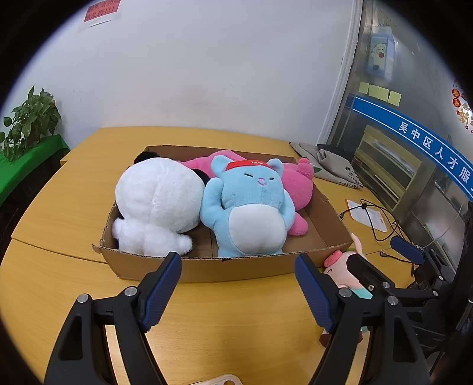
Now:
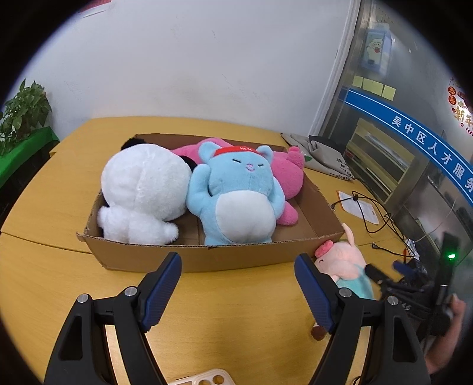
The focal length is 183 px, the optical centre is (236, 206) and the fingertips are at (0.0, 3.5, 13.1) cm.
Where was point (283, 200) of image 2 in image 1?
[293, 211]
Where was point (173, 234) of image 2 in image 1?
[187, 245]
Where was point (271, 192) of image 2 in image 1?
[282, 205]
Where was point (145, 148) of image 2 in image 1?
[160, 162]
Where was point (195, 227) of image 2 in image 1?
[208, 239]
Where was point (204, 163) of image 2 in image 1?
[216, 176]
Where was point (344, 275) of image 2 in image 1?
[352, 284]
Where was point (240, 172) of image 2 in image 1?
[252, 186]
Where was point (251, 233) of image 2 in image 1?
[263, 244]
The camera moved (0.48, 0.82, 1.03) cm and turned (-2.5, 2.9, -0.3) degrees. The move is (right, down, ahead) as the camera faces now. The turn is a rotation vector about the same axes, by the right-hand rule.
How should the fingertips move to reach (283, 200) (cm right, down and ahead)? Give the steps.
In image 1: (293, 211)
Lens distortion: small
Without the rotation = (293, 211) rotated by (2.5, -2.9, 0.3) degrees = (283, 203)
Shift in y = 203 − 200 = 3 px, too small to triangulate
Depth by eye ≈ 34.5 cm
Right of the camera = (x − centre x) × depth / focal length = (283 − 236) × 34.5 / 183 = 8.9 cm
Down from the camera = (y − centre y) × depth / focal length = (200 − 206) × 34.5 / 183 = -1.1 cm
Offset = (right, down, depth) − fingertips = (8.9, -1.1, 34.5) − (0.0, 3.5, 13.1) = (8.9, -4.6, 21.4) cm
Is that point where the fingertips would close? no
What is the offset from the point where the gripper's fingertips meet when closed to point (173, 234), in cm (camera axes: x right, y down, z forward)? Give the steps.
In image 1: (187, 245)
Lens distortion: small
Without the rotation = (187, 245) rotated by (2.5, -2.9, 0.3) degrees = (177, 237)
Shift in x = 177 − 173 = 4 px, too small to triangulate
Depth by eye ≈ 27.5 cm
Right of the camera ≈ -10.1 cm
Down from the camera ≈ 4.4 cm
Offset = (right, down, depth) − fingertips = (-10.1, 4.4, 27.5) − (0.0, 3.5, 13.1) = (-10.1, 0.9, 14.4) cm
Is that point where the fingertips would close? no
